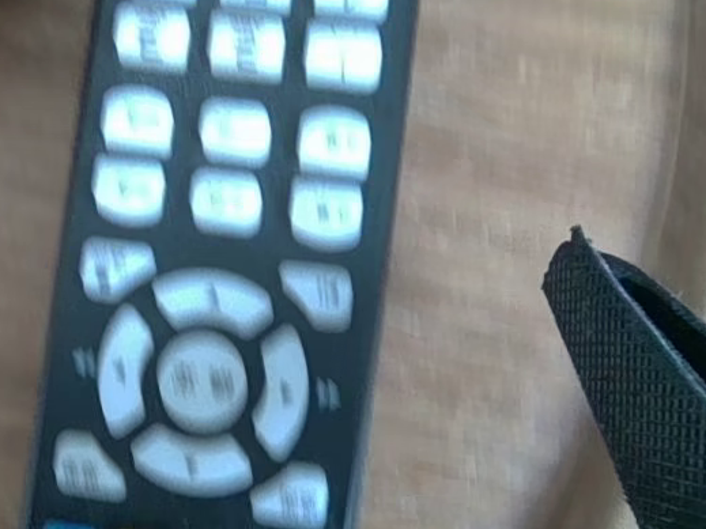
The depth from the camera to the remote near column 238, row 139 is 14 cm.
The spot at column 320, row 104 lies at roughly 14 cm from the camera.
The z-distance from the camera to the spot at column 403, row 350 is 17 cm.
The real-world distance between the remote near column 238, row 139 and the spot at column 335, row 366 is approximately 4 cm.
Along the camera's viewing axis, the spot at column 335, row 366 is 14 cm out.
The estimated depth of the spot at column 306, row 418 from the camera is 14 cm.
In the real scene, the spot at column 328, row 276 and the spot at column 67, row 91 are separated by 7 cm, point to point.
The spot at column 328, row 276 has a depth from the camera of 14 cm.
